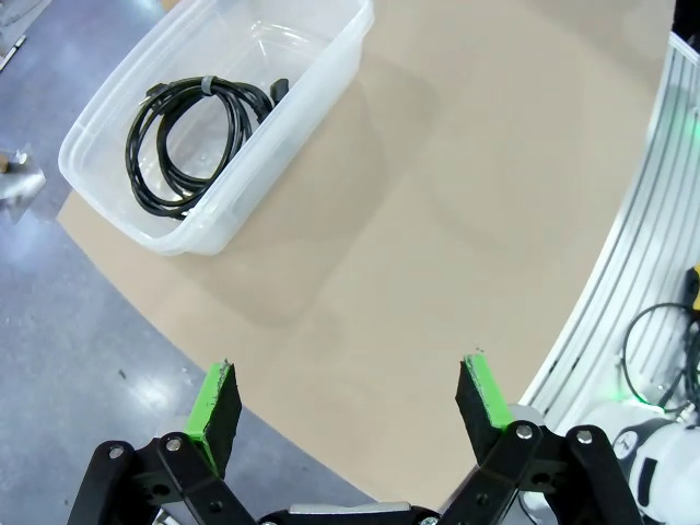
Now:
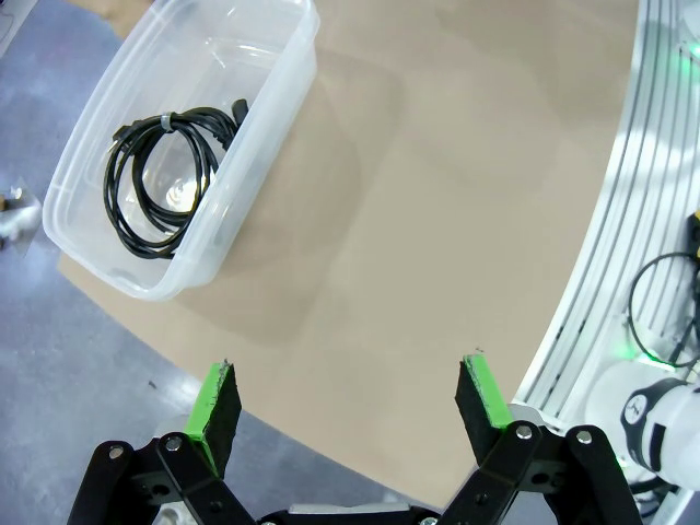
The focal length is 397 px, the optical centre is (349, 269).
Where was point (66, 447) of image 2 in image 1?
[23, 422]
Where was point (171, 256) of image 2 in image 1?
[182, 217]
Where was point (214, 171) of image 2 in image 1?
[245, 140]
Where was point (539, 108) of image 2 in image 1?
[563, 140]
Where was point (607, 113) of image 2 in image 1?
[625, 154]
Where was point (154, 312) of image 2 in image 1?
[151, 277]
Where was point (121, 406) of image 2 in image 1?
[87, 390]
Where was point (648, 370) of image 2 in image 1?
[637, 411]
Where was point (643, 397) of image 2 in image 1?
[634, 433]
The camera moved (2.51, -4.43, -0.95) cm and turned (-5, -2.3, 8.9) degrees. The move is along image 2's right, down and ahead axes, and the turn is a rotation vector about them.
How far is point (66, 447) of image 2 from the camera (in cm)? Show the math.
Same point in image 1: (23, 422)
Lens distortion: too large to triangulate
Estimated depth ~ 144.9 cm
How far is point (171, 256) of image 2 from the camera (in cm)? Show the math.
Same point in image 1: (182, 217)
Lens distortion: too large to triangulate
Estimated depth ~ 37.8 cm
